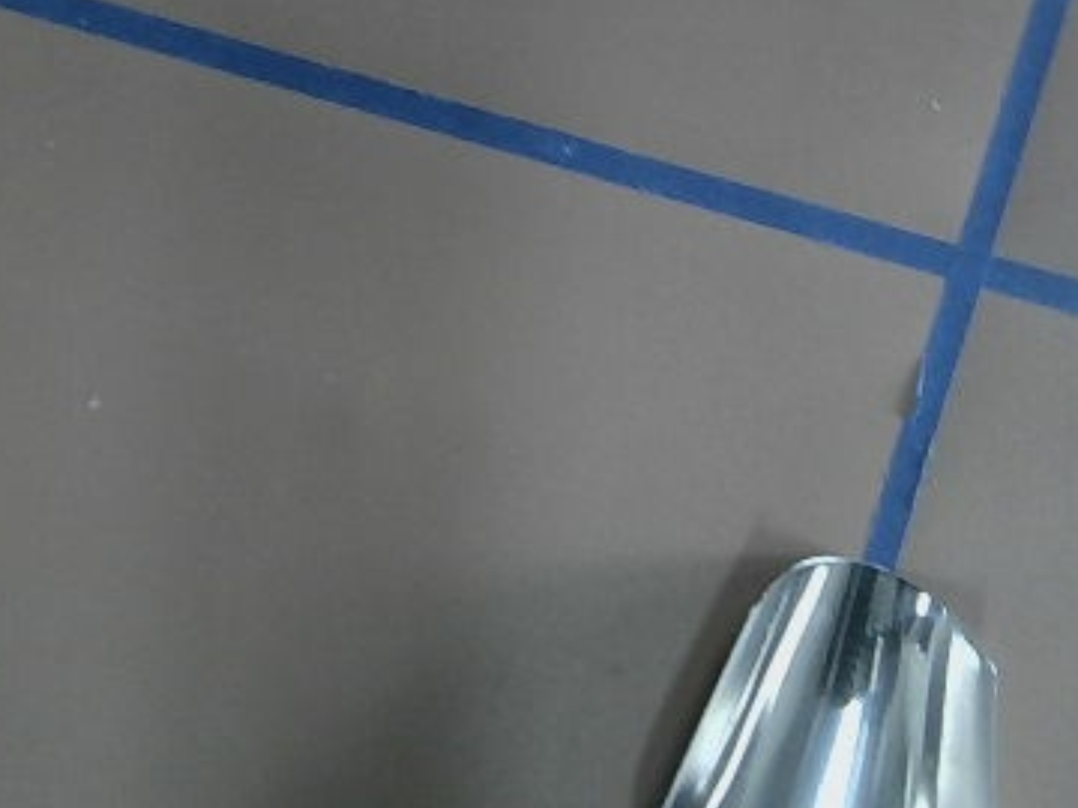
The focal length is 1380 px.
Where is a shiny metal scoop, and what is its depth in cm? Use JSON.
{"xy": [830, 800], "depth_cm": 36.9}
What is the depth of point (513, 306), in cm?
38.7
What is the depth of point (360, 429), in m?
0.39
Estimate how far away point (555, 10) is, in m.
0.39
